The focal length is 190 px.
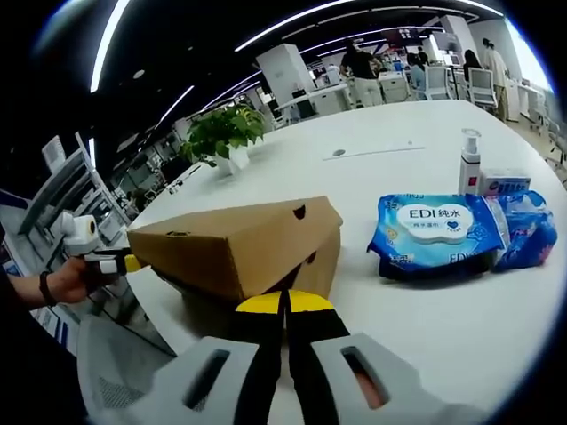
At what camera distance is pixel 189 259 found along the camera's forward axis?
0.358ft

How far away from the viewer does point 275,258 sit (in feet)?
0.37

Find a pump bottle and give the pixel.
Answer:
[470,161]

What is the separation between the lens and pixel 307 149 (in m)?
0.62

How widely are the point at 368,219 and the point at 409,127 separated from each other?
426mm

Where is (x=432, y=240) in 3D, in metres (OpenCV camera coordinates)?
(0.160, 0.031, 0.153)

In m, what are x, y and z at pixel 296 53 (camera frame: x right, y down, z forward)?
(0.369, -4.593, 3.972)

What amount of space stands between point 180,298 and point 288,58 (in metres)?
5.74

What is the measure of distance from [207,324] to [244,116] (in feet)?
2.30

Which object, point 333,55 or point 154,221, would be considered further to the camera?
point 333,55

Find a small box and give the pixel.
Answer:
[507,182]

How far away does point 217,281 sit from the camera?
0.10m

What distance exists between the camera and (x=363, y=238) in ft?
0.83

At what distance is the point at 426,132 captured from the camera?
0.39m

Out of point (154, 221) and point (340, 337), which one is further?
point (154, 221)

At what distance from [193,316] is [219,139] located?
1.950 feet

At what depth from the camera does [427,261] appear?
0.14m

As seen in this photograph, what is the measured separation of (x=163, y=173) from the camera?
8.538 feet

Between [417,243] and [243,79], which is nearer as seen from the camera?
[417,243]
